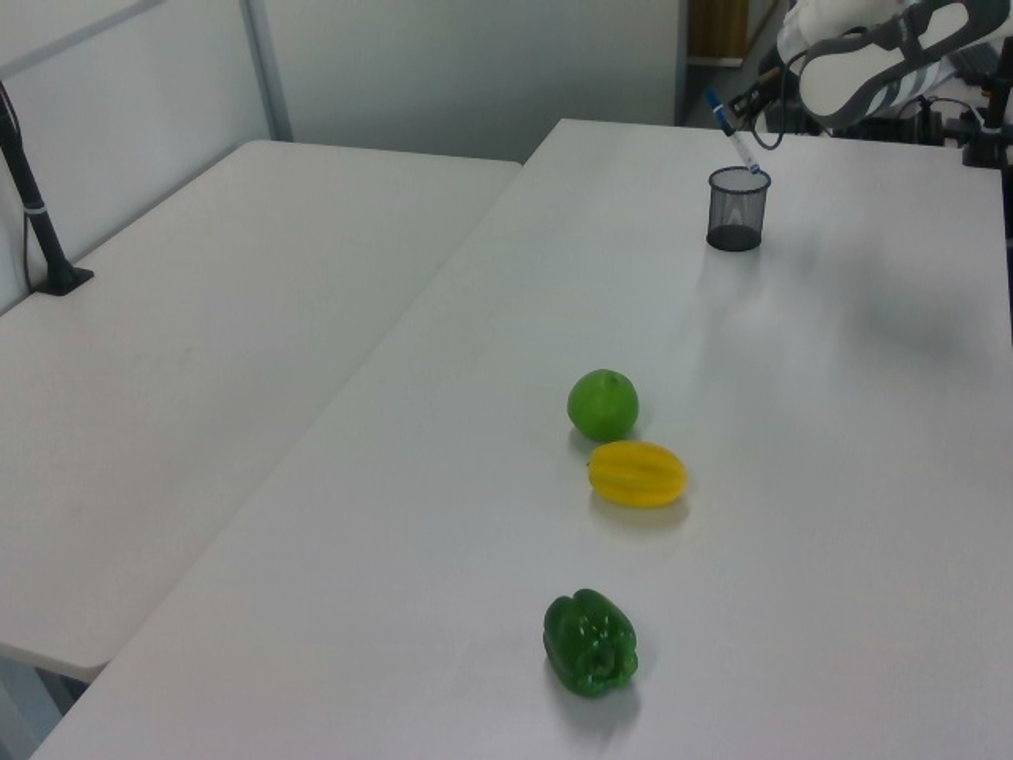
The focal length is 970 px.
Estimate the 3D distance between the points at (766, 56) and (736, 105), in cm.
7.3
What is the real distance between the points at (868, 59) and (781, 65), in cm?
21.9
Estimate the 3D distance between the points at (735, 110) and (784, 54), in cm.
10.5
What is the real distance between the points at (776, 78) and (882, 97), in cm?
20.2
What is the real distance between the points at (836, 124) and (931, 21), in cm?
16.1
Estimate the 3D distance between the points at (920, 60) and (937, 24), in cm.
4.0
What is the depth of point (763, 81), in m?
1.292
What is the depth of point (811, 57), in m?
1.115
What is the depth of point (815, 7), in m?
1.176
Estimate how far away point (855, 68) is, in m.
1.069
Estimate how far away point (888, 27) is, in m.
1.029
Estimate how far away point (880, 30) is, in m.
1.038
